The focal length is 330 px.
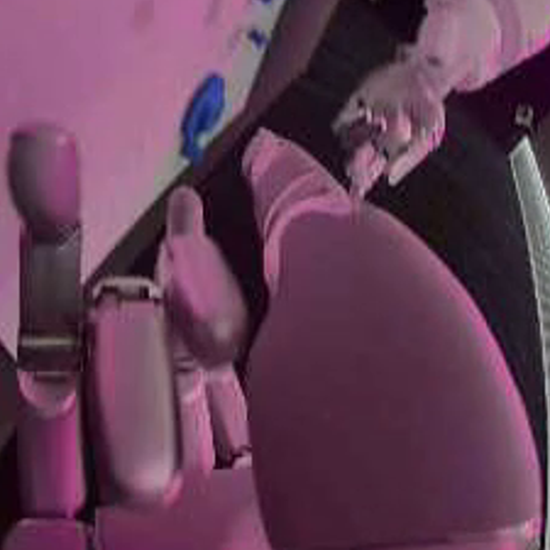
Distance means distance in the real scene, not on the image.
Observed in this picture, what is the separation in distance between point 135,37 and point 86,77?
0.04 m

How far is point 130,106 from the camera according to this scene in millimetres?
196

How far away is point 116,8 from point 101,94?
0.04 m

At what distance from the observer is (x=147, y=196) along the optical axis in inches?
12.40

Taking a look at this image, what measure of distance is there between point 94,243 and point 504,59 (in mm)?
483

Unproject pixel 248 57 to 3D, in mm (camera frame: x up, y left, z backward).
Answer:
(203, 30, -352)

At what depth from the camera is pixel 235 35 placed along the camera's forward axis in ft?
0.93

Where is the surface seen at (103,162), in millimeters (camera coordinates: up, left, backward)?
(63, 119, -205)

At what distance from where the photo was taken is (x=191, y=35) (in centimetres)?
21.3

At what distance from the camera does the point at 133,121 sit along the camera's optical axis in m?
0.21

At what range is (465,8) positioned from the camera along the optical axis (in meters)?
0.29

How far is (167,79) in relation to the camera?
22.1 cm

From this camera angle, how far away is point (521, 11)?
0.28m

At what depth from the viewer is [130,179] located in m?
0.26

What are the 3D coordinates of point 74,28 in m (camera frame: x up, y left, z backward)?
(0.087, 0.087, -0.113)
